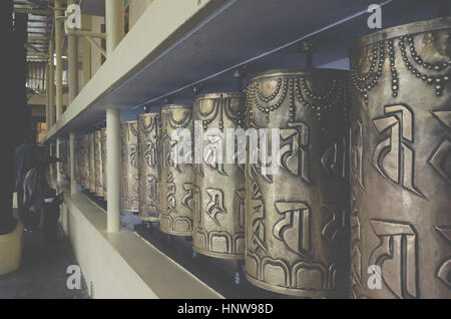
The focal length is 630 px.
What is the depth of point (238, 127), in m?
2.10
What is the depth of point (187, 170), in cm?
258.7
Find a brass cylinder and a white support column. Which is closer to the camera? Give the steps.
Brass cylinder: pixel (298, 184), depth ≈ 174.7 cm
White support column: pixel (113, 168), depth ≈ 372.1 cm
Compare the depths: 174.7 < 372.1
Closer: brass cylinder
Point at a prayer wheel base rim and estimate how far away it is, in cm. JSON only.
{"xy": [298, 291], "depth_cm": 176.1}
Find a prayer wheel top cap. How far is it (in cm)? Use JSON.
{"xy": [299, 72], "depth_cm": 173.9}
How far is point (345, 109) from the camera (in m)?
1.74
